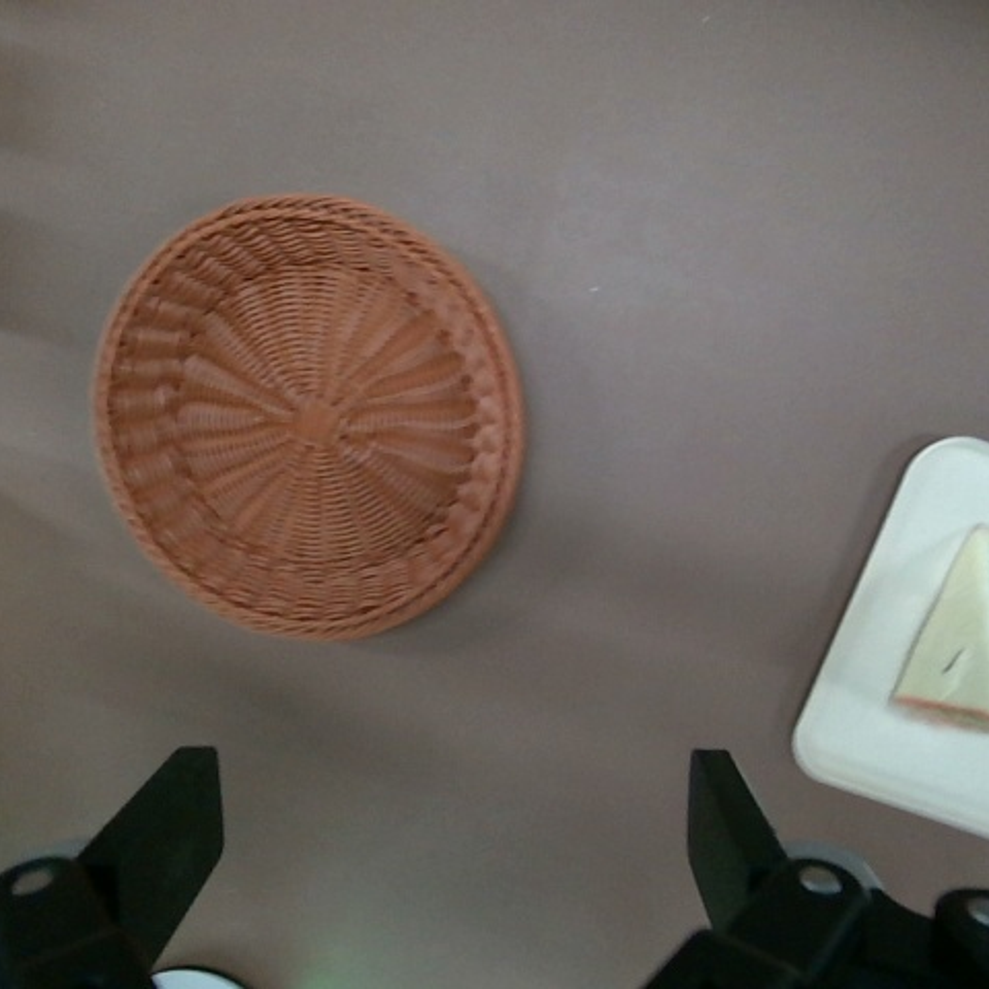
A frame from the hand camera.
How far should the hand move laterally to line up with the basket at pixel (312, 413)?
Looks like 0.133 metres to the left.
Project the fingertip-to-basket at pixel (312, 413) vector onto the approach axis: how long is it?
About 0.418 metres.
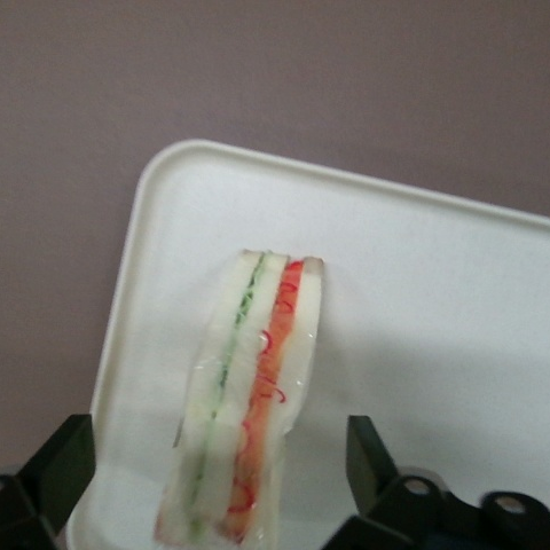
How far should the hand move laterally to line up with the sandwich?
Looks like 0.009 metres to the right.
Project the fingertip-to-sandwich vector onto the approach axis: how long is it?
About 0.021 metres.
